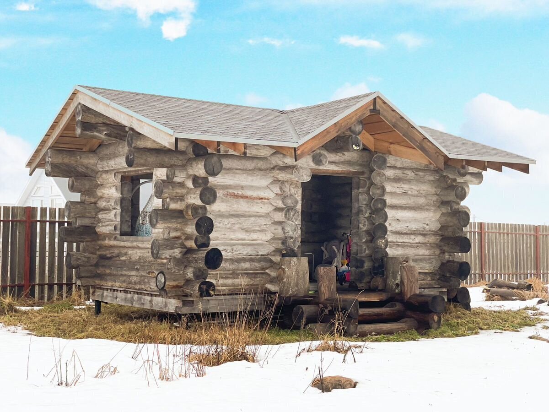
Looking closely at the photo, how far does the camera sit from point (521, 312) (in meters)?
14.4

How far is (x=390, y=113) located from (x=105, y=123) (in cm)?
508

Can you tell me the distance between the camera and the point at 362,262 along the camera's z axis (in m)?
12.9

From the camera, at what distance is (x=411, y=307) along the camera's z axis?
12171 millimetres

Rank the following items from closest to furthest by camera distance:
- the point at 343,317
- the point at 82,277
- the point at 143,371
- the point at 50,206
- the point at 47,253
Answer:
the point at 143,371, the point at 343,317, the point at 82,277, the point at 47,253, the point at 50,206

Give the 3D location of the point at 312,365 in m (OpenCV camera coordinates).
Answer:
(0.47, 1.96, 8.47)

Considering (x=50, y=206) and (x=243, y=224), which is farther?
(x=50, y=206)

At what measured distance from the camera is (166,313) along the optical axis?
1307cm

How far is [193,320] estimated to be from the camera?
11.4 m

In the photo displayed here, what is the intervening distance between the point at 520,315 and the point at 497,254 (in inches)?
384

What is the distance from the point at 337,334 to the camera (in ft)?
34.4

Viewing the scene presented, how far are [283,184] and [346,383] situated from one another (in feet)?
16.8

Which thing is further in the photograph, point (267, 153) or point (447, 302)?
point (447, 302)

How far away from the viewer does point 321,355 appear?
345 inches

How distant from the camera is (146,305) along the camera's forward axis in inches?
471

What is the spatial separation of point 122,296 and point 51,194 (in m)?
21.9

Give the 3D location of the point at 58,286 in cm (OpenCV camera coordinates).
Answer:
(-525, 195, 1670)

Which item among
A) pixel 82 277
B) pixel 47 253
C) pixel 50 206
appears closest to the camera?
pixel 82 277

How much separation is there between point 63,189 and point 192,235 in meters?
23.6

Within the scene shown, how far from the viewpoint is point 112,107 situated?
11.5 metres

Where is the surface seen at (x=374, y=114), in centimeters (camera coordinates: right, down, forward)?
(175, -160, 1203)

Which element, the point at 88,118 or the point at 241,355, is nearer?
the point at 241,355

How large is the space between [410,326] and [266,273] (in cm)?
266
